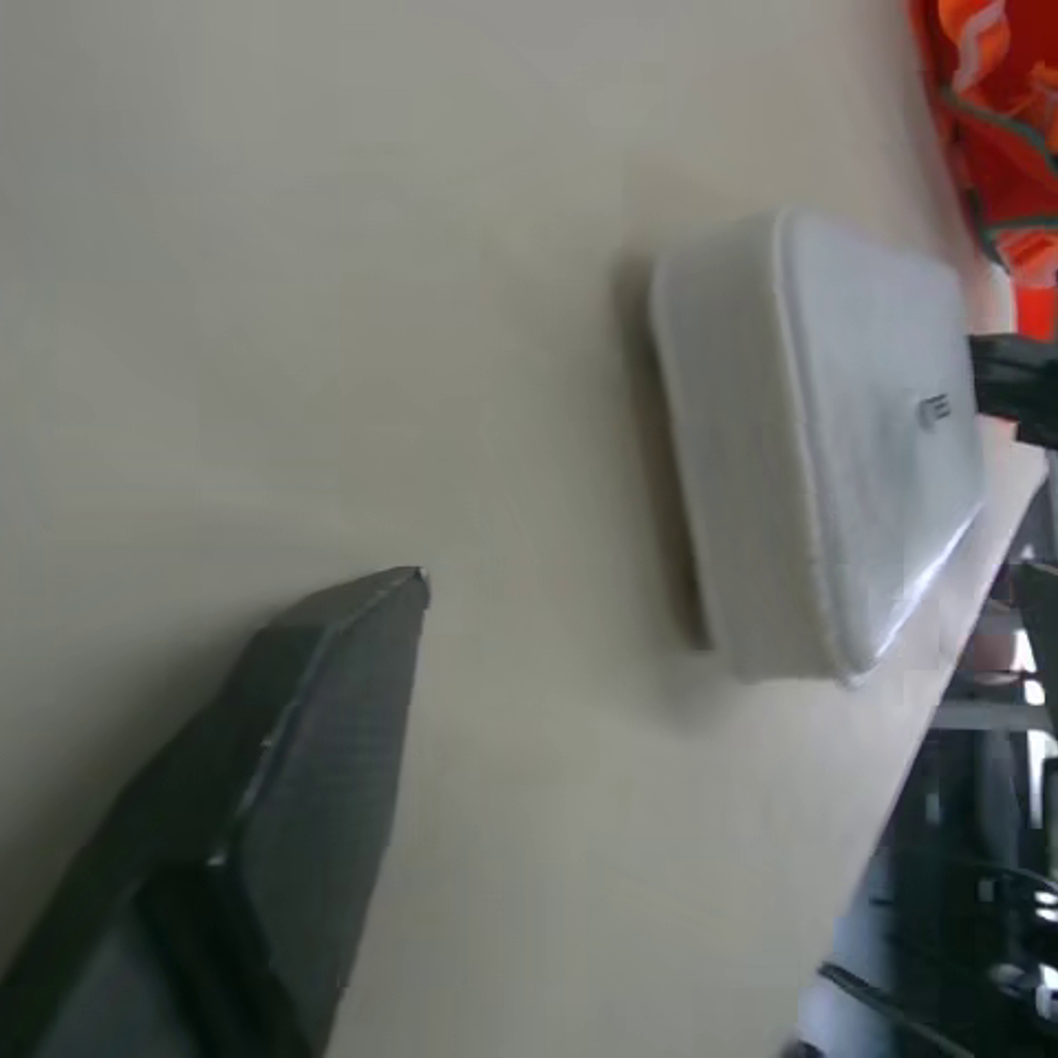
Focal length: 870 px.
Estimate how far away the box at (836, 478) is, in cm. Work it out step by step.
Physical span ≈ 7.7 cm
Endpoints: (788, 213), (872, 668)
Apparent span = √((872 - 788)² + (668 - 213)²) = 463 px
Depth = focal length × physical span / apparent span = 870 × 7.7 / 463 = 14.5 cm
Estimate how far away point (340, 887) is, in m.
0.07
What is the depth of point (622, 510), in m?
0.14
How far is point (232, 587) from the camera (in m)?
0.09
